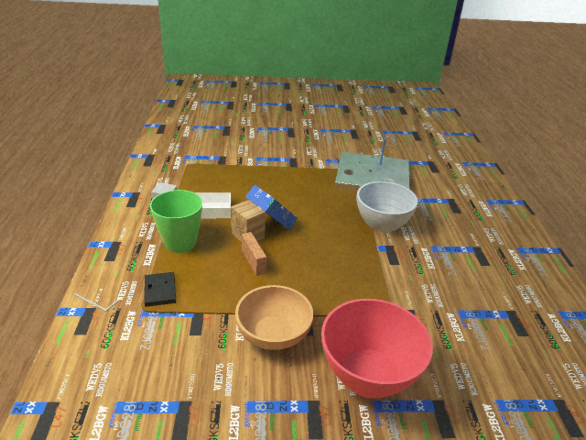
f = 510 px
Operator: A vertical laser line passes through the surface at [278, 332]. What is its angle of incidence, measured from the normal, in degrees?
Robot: 0°
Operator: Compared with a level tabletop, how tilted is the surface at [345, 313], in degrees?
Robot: 75°
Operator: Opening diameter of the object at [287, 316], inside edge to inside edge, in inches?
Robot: 4.1in
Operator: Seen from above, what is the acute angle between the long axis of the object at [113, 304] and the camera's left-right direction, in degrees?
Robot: 29°
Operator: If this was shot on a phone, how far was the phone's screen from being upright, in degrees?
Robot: 35°
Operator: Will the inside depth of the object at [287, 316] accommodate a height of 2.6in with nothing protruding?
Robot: no
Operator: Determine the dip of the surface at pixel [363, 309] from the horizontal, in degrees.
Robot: 75°
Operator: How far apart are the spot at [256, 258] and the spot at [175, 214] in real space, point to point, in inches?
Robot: 7.5in
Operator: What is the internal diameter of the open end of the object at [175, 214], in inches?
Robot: 3.3in
